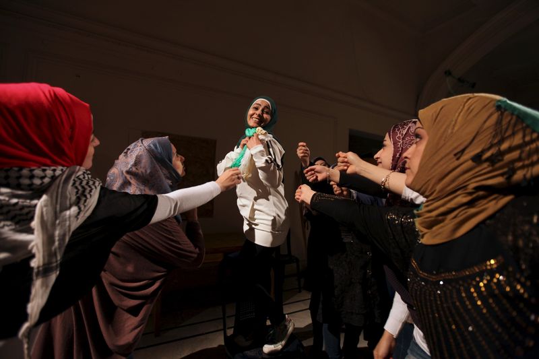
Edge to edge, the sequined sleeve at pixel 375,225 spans 0.13 meters.
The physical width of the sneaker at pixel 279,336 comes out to 0.11 meters.
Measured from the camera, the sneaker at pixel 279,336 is 1.77 meters away.
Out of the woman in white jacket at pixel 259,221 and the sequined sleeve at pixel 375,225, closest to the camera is the sequined sleeve.
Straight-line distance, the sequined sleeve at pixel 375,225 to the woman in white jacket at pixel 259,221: 0.78 meters.
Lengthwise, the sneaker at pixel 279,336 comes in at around 0.26 meters.
